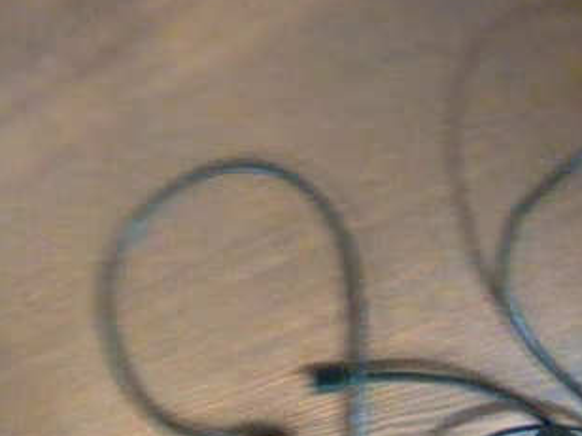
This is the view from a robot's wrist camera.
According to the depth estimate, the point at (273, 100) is 40.5 cm from the camera.
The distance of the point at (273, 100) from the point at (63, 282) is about 19.1 cm.
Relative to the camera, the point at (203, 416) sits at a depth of 38.6 cm.
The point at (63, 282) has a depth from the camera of 41.5 cm.
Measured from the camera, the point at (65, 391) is 40.5 cm away.
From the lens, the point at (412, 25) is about 39.5 cm away.
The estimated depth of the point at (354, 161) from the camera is 39.0 cm.
